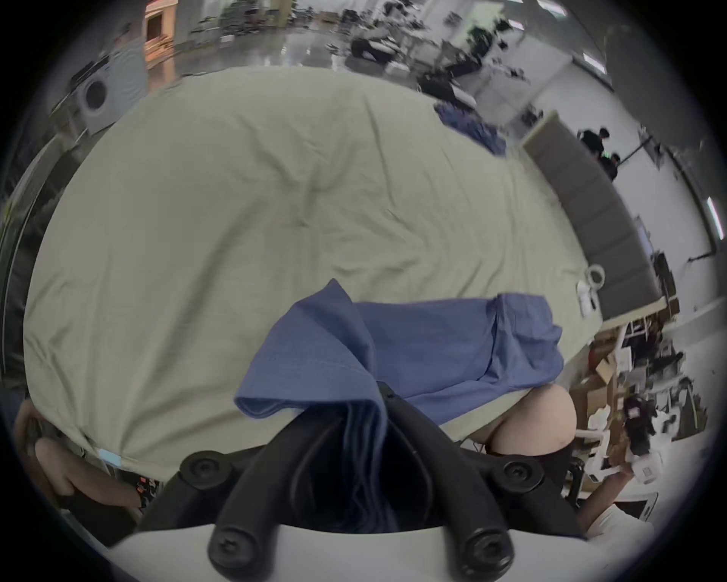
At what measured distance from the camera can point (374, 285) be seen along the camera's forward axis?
289 mm

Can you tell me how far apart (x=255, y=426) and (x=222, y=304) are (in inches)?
5.72

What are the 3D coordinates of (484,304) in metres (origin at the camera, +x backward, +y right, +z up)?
(-0.329, 0.205, -0.021)

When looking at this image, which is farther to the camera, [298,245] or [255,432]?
[298,245]

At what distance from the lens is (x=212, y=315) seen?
0.692 feet

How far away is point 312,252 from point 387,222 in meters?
0.14

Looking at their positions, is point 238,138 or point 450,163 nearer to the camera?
point 238,138

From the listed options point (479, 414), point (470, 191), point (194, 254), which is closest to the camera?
point (194, 254)

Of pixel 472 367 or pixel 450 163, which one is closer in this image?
pixel 472 367

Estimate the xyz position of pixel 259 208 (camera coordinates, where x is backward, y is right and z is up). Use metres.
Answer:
(-0.275, -0.152, 0.121)

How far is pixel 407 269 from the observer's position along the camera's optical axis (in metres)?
0.32

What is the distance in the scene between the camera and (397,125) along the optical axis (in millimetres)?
509

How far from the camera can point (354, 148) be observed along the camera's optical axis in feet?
1.29

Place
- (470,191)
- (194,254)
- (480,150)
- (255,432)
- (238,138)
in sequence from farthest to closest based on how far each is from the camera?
(480,150), (470,191), (238,138), (194,254), (255,432)

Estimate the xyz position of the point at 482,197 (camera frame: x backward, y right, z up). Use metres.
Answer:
(-0.487, 0.320, 0.253)

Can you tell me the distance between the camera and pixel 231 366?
7.86 inches

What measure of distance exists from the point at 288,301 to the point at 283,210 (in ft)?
0.46

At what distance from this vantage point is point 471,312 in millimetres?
312

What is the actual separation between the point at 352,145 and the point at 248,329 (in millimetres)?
417

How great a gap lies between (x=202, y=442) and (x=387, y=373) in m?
0.24

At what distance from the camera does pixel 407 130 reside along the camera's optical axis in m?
0.51

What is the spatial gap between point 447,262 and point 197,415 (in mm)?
421

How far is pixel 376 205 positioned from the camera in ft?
1.14
